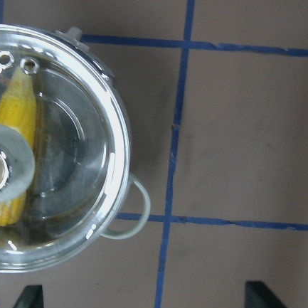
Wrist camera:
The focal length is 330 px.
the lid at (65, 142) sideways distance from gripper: 3.1 inches left.
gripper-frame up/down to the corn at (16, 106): 4.3 inches up.
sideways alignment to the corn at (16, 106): 4.9 inches left.
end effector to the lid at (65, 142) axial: 10.4 inches.
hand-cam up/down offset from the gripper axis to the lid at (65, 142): 2.8 inches up.
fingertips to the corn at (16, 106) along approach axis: 8.4 inches.
